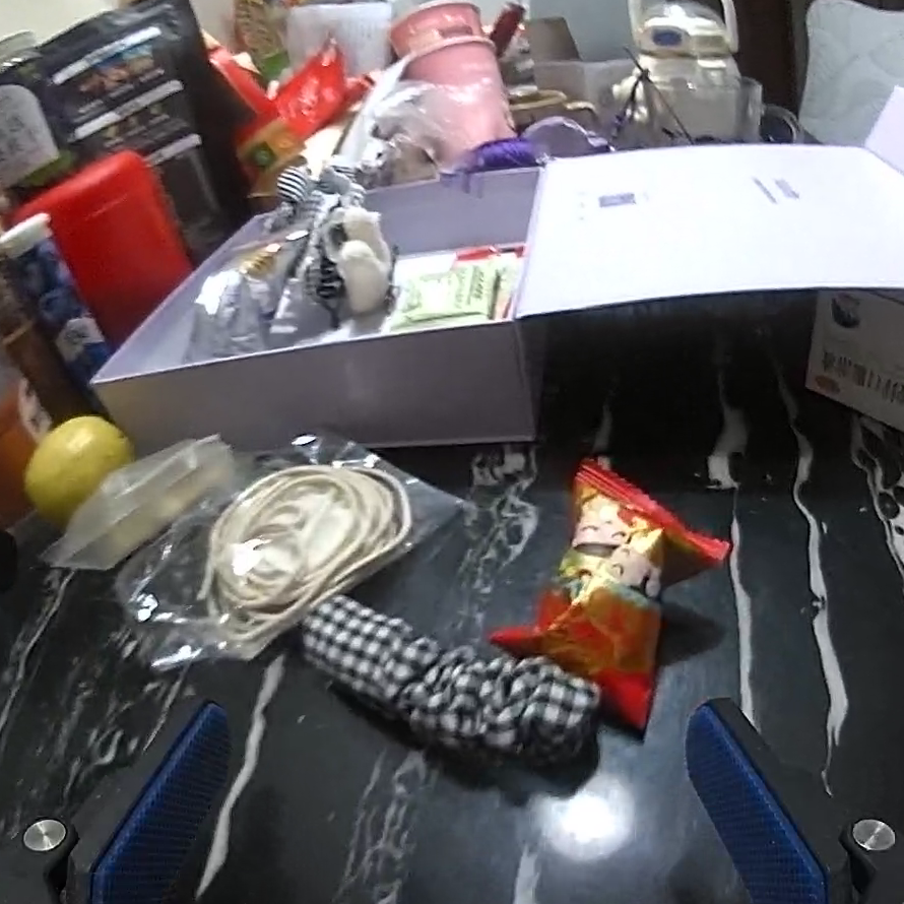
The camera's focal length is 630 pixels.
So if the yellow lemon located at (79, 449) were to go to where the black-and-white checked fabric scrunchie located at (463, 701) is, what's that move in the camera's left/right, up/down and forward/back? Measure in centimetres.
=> 18.2 right, 8.1 down, 10.1 back
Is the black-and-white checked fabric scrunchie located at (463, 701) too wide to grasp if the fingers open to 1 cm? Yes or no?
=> Yes
